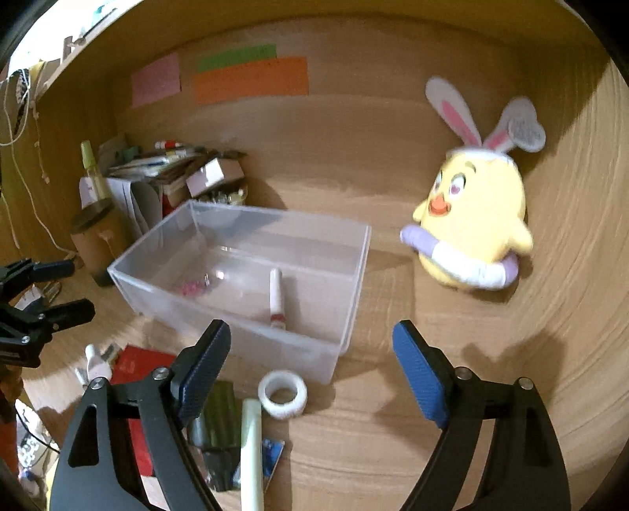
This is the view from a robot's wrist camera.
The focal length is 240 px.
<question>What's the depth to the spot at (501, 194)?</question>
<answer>18.8 cm</answer>
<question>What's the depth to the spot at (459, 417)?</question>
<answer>4.8 cm</answer>
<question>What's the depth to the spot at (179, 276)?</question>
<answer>30.9 cm</answer>
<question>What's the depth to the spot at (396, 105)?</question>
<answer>28.0 cm</answer>
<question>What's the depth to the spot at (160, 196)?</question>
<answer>33.7 cm</answer>
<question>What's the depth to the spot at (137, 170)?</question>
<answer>29.7 cm</answer>
